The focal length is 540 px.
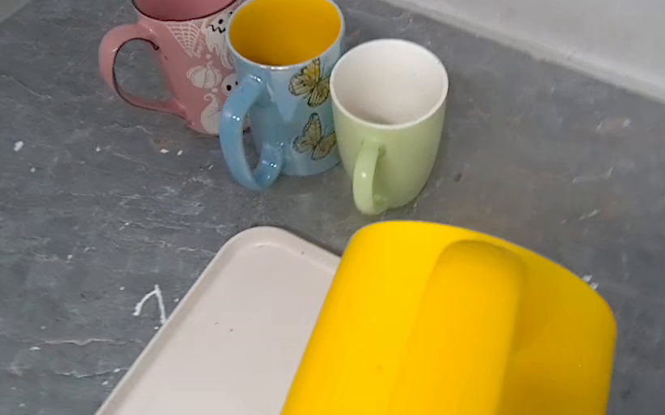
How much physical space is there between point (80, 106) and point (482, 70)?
1.250 ft

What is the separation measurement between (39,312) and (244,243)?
15.0cm

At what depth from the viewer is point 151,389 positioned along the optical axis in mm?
376

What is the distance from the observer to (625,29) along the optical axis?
497mm

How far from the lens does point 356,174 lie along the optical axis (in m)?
0.352

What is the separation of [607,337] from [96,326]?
37.7 centimetres

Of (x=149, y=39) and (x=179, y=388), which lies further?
(x=149, y=39)

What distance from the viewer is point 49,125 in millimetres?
527

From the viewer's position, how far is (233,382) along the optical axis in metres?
0.374

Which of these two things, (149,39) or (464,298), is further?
(149,39)

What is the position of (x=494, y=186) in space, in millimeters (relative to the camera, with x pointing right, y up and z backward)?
(137, 15, -446)

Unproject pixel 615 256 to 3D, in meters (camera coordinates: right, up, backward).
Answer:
(0.221, -0.036, -0.401)

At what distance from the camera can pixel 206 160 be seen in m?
0.489

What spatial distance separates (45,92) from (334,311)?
1.685 feet

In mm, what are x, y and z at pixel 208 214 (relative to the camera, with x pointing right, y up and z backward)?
(-98, -6, -457)

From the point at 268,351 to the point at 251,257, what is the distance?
0.243ft

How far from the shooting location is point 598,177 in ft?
1.452

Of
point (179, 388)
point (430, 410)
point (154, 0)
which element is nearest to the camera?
point (430, 410)

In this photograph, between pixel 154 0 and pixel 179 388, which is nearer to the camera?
pixel 179 388

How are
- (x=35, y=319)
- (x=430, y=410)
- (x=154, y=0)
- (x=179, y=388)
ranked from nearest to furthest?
(x=430, y=410) < (x=179, y=388) < (x=35, y=319) < (x=154, y=0)

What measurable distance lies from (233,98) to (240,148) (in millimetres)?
32

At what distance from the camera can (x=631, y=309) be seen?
375 millimetres

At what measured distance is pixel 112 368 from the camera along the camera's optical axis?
0.392 metres
